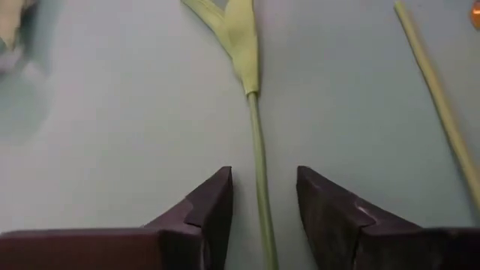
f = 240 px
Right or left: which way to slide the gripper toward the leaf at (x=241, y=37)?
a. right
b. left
b. left
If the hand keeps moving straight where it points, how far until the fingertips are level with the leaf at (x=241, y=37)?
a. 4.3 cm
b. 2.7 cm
a. 4.3 cm
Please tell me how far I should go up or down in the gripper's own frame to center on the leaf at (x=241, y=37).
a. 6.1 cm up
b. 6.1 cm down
a. 6.1 cm up
